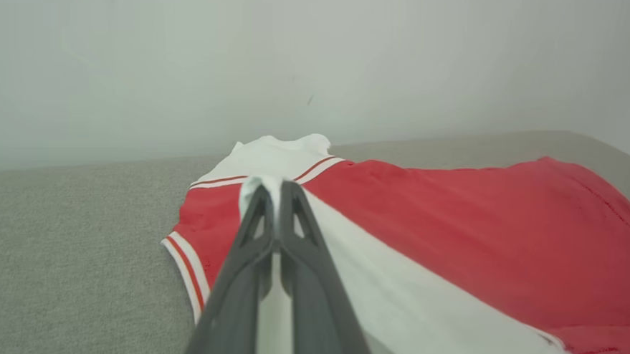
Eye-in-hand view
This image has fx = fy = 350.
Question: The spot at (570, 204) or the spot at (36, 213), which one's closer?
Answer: the spot at (36, 213)

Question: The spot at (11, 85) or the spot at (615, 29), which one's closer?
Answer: the spot at (11, 85)

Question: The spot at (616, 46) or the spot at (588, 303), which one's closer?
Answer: the spot at (588, 303)

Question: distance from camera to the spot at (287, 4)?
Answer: approximately 46 centimetres

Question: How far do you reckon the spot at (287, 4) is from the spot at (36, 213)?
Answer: approximately 39 centimetres

